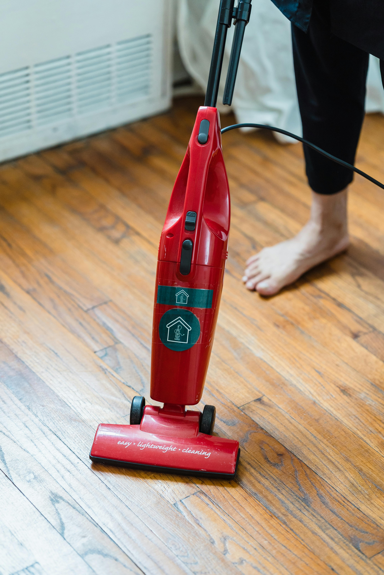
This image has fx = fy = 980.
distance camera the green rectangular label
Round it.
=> about 1.6 m
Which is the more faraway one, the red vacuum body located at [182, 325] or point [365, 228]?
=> point [365, 228]
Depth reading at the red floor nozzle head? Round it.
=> about 1.6 m
